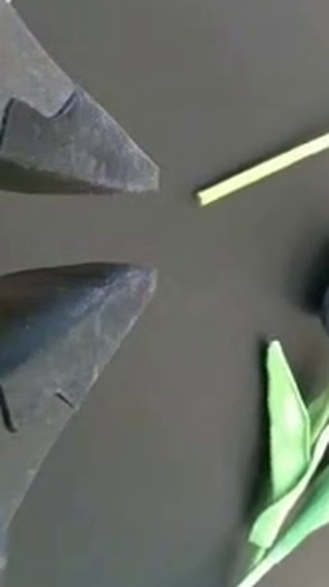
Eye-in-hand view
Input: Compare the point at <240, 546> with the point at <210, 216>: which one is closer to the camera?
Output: point at <210, 216>
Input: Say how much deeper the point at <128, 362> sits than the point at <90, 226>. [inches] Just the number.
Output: 1.4
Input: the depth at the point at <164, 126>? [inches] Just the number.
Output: 7.5
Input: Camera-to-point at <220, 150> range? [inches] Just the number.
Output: 8.1
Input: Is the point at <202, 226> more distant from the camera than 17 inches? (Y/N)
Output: N
